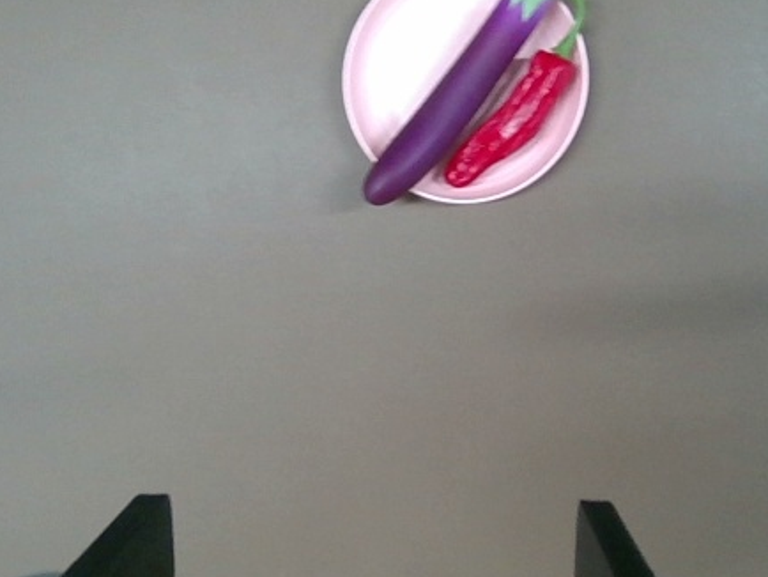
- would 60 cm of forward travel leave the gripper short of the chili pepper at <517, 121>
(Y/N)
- N
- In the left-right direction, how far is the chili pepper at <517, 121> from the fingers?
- Roughly 3.5 in right for the chili pepper at <517, 121>.
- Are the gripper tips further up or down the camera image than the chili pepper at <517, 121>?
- In the camera image, the gripper tips appear further down.
